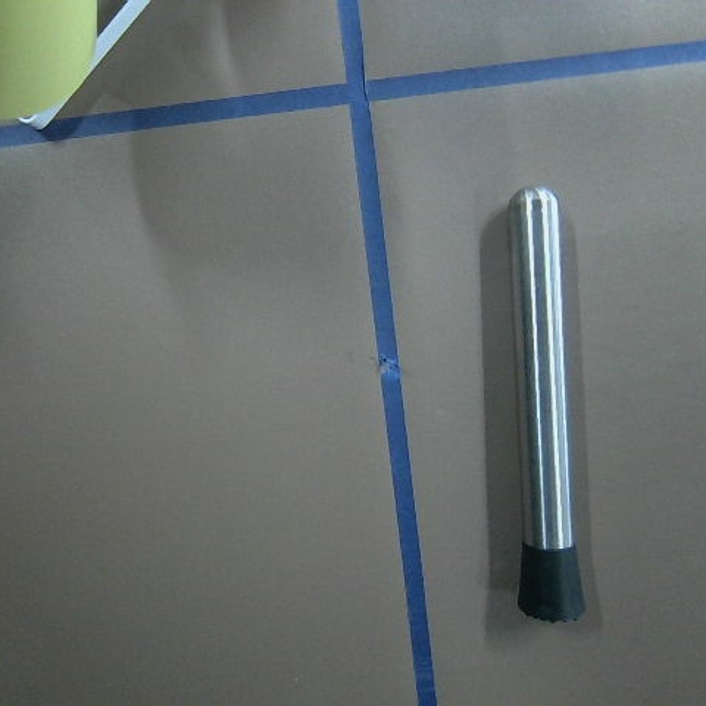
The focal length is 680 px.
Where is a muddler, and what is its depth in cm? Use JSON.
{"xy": [543, 397], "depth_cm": 32.9}
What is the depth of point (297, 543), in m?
0.35
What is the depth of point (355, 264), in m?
0.34
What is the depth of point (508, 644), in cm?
35.9
